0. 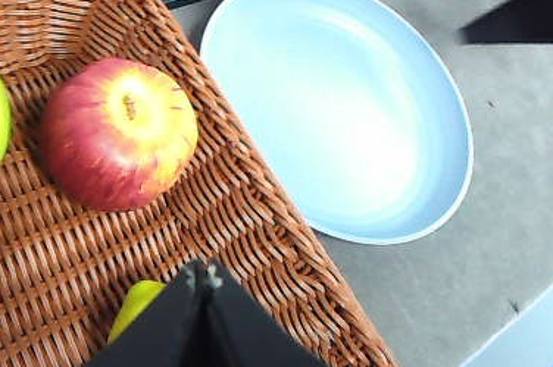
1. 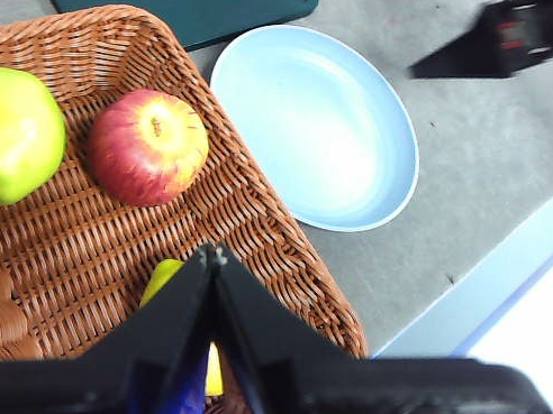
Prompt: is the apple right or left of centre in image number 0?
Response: left

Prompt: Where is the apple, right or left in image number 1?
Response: left

